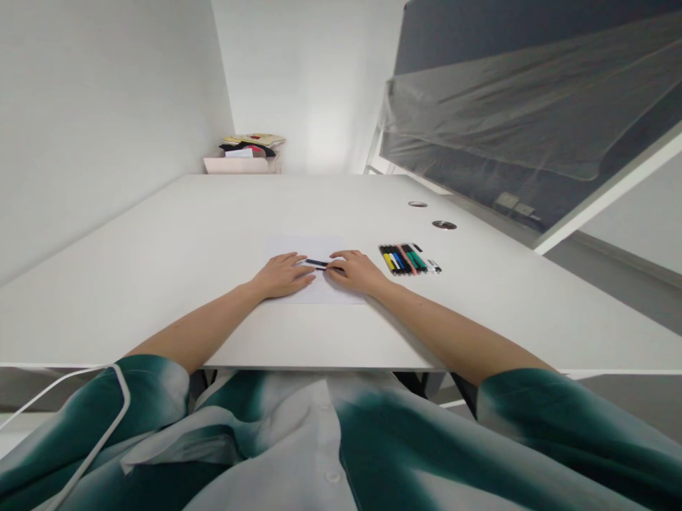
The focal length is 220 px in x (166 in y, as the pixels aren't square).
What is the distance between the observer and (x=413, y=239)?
2.236ft

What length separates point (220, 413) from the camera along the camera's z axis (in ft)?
0.811

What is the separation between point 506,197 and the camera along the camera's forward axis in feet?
3.027

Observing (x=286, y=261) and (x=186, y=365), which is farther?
(x=286, y=261)

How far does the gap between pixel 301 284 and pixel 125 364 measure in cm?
29.3

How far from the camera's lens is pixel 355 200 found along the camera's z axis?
93.5 centimetres

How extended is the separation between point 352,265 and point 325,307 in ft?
0.392

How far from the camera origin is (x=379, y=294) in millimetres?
408

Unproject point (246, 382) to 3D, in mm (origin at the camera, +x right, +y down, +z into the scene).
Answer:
(-149, 269, 324)

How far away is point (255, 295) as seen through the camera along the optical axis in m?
0.359

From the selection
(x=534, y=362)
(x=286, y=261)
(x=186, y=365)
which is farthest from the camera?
(x=286, y=261)

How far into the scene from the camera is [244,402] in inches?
11.50

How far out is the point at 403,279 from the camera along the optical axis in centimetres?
51.7

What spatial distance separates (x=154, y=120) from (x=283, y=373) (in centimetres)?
160.7

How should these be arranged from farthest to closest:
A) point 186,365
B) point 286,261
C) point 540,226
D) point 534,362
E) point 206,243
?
point 540,226 → point 206,243 → point 286,261 → point 534,362 → point 186,365

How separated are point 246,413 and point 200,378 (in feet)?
0.792

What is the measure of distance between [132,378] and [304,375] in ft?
0.811

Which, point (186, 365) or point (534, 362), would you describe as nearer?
point (186, 365)

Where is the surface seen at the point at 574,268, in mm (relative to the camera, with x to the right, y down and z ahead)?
(1092, 82, 1353)

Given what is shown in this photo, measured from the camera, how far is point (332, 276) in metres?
0.456

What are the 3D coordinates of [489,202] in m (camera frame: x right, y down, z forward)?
(0.546, -0.269, 0.998)

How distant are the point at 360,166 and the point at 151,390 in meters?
3.014
